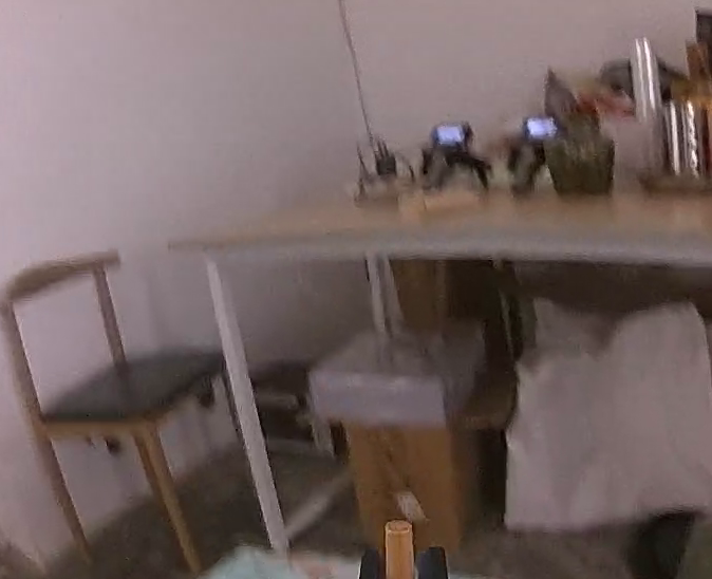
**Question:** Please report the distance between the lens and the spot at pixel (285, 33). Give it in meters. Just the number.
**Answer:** 2.169

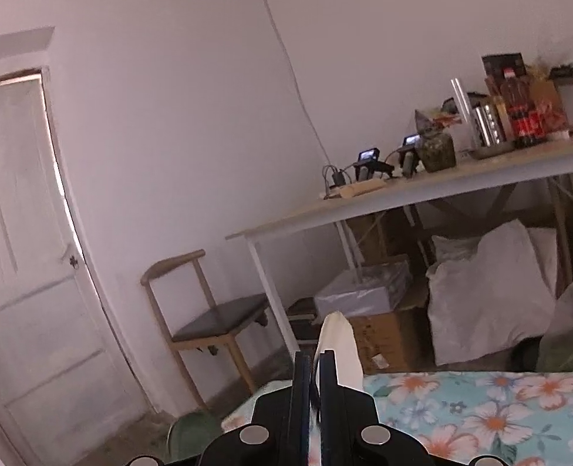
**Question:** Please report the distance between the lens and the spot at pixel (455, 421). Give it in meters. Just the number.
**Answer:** 0.277

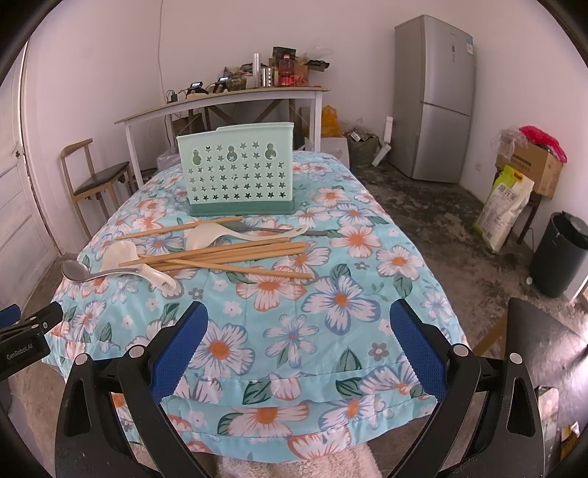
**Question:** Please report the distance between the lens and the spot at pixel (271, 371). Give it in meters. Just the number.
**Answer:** 0.159

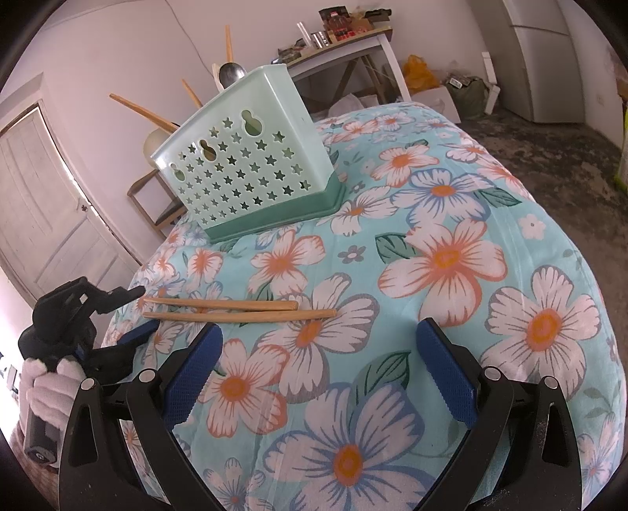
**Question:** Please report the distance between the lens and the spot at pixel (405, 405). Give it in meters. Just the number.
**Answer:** 0.078

